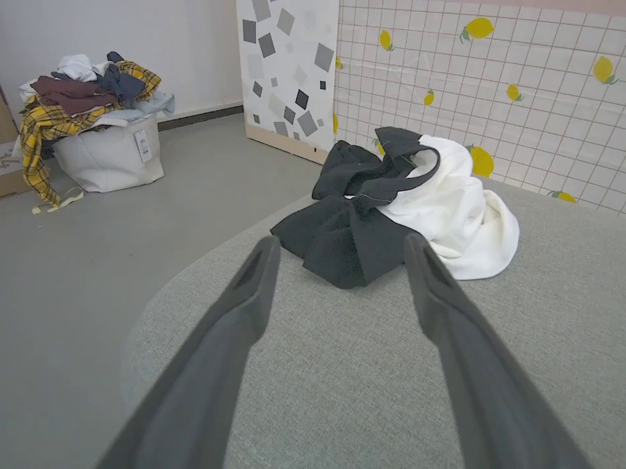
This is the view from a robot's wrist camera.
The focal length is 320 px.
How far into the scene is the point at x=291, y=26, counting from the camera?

Close to 120.2 centimetres.

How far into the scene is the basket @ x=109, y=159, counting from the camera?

Close to 117.4 centimetres.

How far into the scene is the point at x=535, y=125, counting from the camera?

Close to 84.3 centimetres.

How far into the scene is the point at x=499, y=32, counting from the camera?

Close to 80.2 centimetres.

